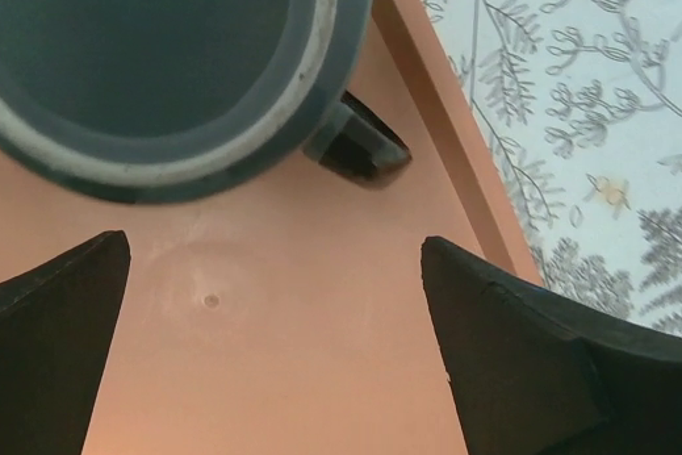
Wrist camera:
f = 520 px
Please report the left/right offset of the mug from the gripper.
left: 2.1 cm

Could you estimate how far the mug is from the camera?
~9.0 cm

